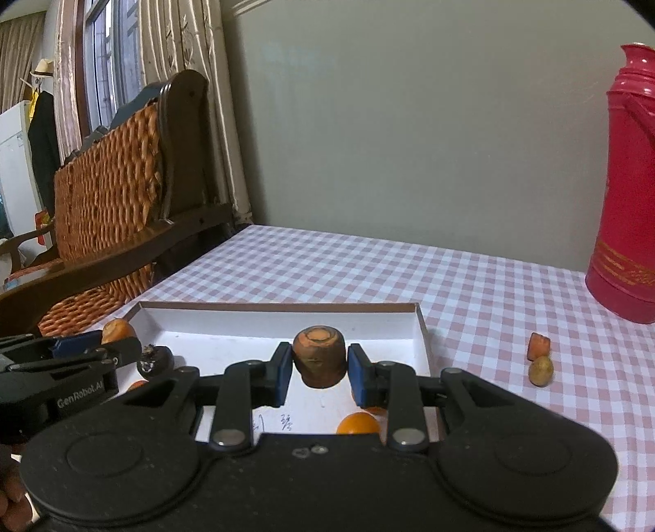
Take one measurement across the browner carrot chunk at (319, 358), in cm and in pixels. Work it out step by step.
Physical size ≈ 3.1 cm
Opposite edges: (318, 325), (321, 389)
Size in pixels = √((321 - 318)² + (389 - 325)²) = 64 px
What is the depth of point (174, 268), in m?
0.587
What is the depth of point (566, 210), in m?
0.360
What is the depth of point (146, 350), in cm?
27.5
